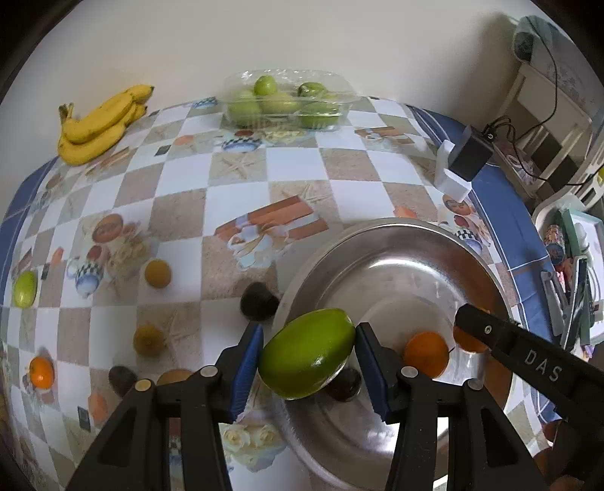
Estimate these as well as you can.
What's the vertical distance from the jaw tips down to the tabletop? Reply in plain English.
The drop is 4.8 cm.
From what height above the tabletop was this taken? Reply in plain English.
The camera is at 18.0 cm.
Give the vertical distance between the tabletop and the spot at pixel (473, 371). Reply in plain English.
Its height is 0.0 cm.
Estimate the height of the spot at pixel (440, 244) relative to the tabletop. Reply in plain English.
Its height is 2.4 cm.
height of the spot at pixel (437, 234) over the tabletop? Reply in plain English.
Its height is 3.0 cm.
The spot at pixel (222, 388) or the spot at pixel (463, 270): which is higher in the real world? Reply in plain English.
It's the spot at pixel (222, 388).
